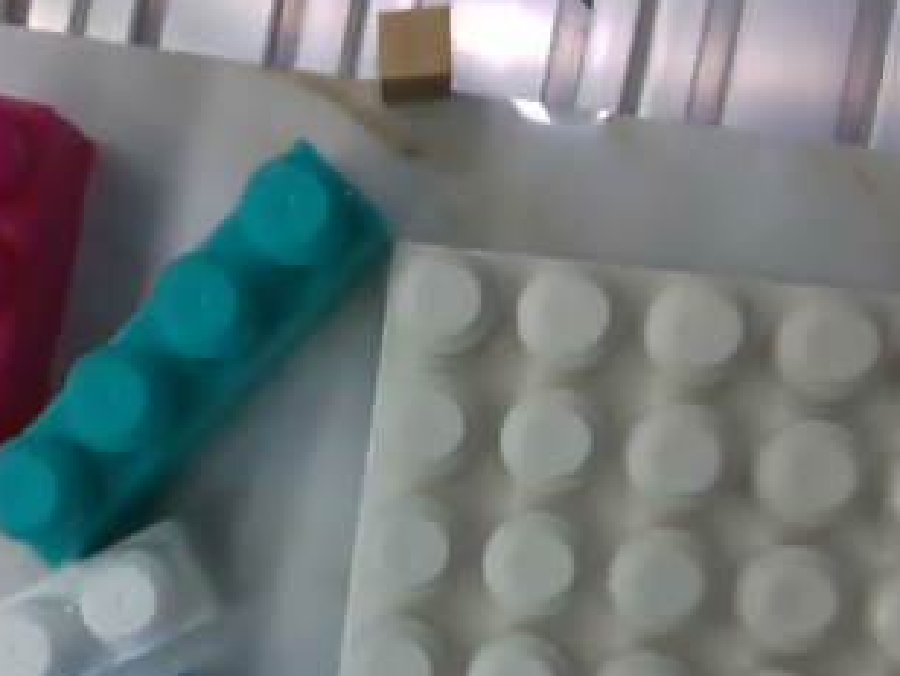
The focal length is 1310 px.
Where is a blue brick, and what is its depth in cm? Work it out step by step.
Location: (249, 292)
Endpoints: (13, 538), (349, 185)
Span in pixels = sqrt((349 - 13)**2 + (538 - 185)**2) = 487 px
Physical span ~ 12.0 cm
Depth = focal length * physical span / span in pixels = 1310 * 12.0 / 487 = 32.3 cm
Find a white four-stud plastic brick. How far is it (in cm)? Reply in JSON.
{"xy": [120, 601], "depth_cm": 34.3}
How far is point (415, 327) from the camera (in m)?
0.329
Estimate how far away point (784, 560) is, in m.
0.324
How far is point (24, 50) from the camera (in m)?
0.380
